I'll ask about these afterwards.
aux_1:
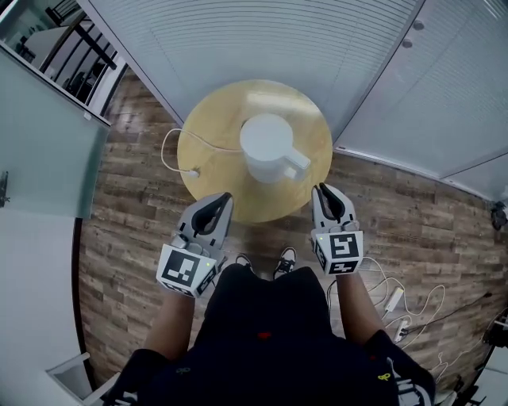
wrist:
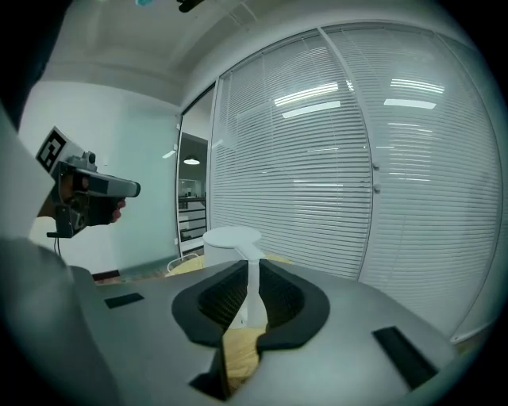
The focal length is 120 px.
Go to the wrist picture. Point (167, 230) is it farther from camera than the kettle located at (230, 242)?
Yep.
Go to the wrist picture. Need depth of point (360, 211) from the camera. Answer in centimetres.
43.8 cm.
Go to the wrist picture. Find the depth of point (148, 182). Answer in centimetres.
127.7 cm.
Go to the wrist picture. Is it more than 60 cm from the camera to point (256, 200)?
Yep.
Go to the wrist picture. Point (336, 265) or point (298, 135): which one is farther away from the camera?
Point (298, 135).
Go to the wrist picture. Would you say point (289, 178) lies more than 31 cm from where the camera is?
Yep.
